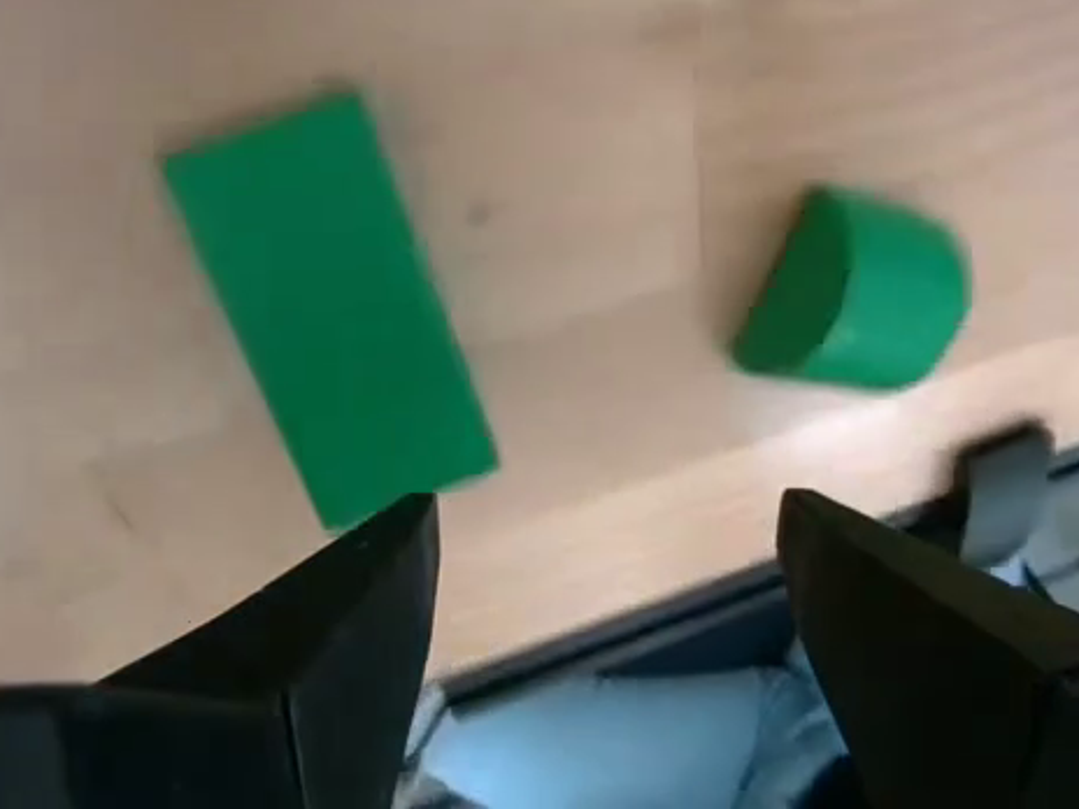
<question>How wide is the rounded green block where the fingers would close on it? A rough figure will do. Reply in plain English.</question>
<answer>The rounded green block: about 4 cm.</answer>
<question>Could you estimate how far the rounded green block is from the camera? A rough figure will do. Reply in plain English.</question>
<answer>I'd estimate 13 cm.</answer>
